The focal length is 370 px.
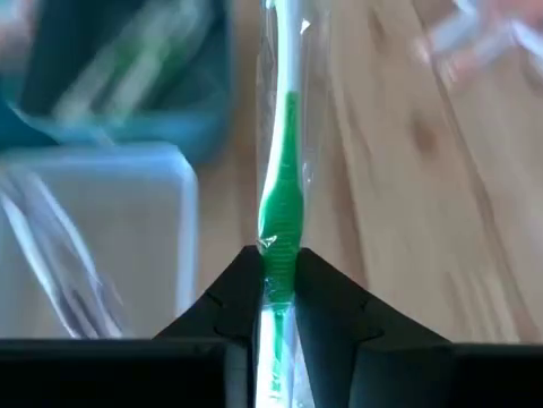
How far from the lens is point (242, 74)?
1.075 feet

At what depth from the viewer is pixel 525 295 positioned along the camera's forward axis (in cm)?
25.2

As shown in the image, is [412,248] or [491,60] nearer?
[412,248]

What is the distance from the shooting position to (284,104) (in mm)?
97

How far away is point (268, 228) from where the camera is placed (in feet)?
0.319

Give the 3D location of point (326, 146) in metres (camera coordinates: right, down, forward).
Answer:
(0.043, -0.046, 0.298)

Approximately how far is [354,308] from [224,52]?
307 millimetres

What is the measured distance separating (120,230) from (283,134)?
0.677ft

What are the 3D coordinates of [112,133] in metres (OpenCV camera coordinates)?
(-0.097, -0.043, 0.217)

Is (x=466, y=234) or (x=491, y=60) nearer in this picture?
(x=466, y=234)

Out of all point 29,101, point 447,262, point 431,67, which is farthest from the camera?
point 431,67

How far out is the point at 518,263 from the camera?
0.261 metres

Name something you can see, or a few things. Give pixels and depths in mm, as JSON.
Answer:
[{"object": "wrapped green toothbrush", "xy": [281, 170], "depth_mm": 97}]

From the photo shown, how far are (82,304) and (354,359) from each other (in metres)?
0.195

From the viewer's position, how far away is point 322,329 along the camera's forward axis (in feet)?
0.254

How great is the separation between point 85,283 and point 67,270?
1.5 centimetres

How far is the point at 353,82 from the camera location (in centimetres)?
32.5

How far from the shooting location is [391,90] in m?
0.322
